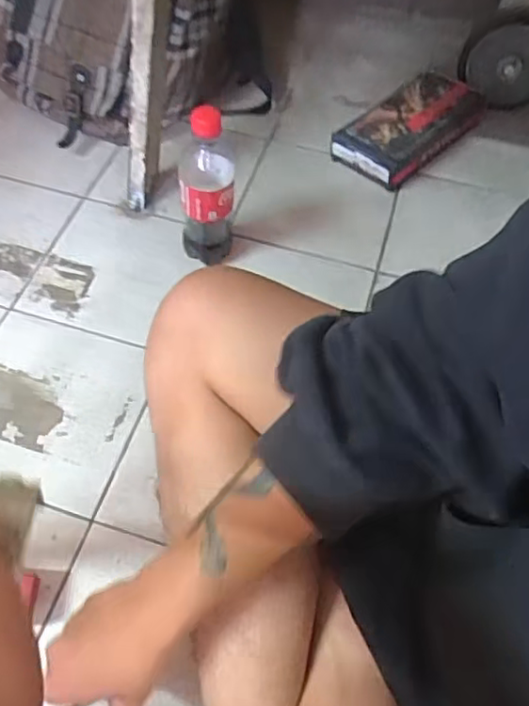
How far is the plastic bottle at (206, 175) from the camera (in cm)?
71.0
